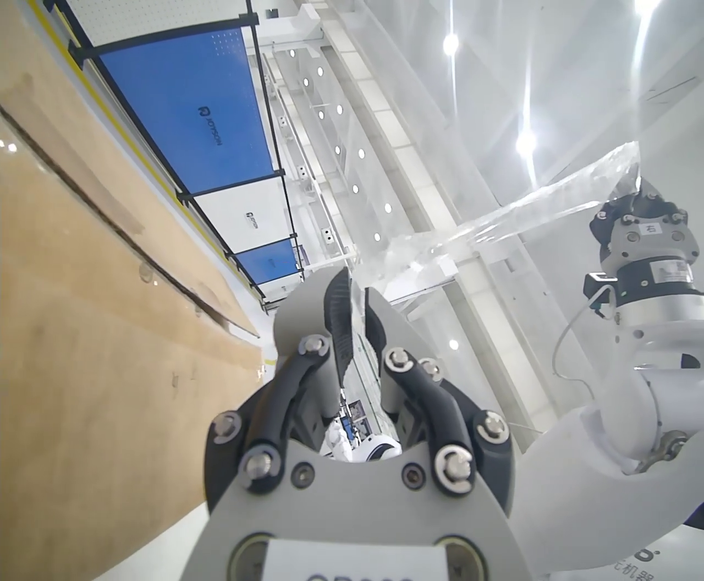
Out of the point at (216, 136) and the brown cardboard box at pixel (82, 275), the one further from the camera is the point at (216, 136).
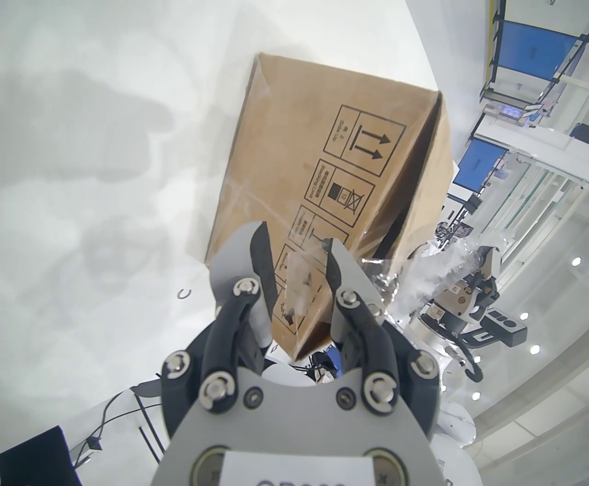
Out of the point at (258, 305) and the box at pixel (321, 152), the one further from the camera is the box at pixel (321, 152).
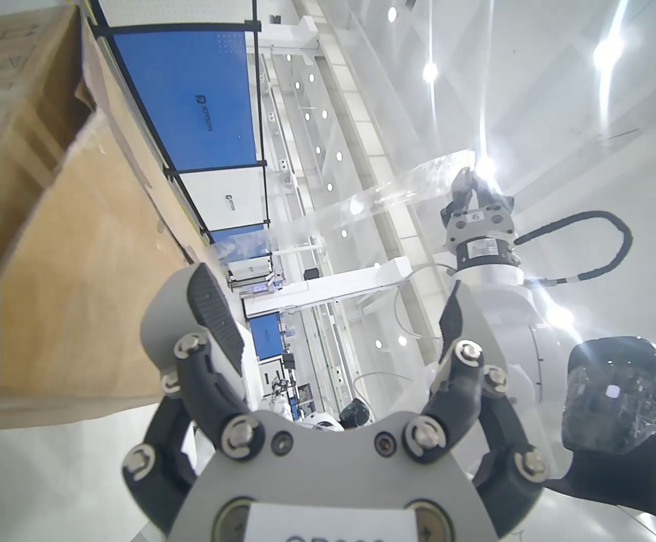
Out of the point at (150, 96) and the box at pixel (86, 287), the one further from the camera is the point at (150, 96).
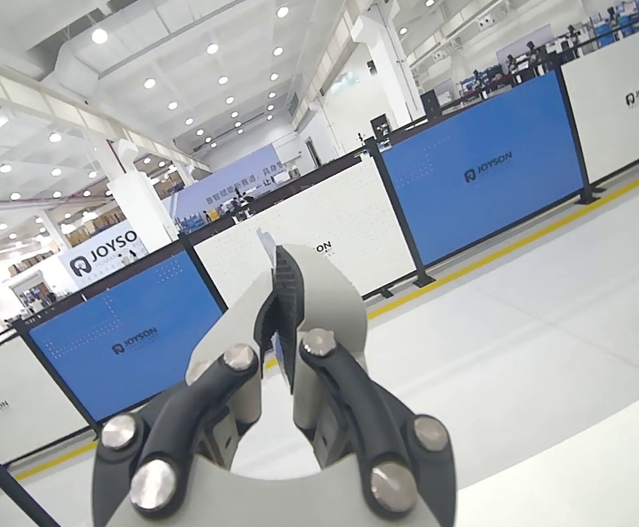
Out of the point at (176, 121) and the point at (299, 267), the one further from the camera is the point at (176, 121).
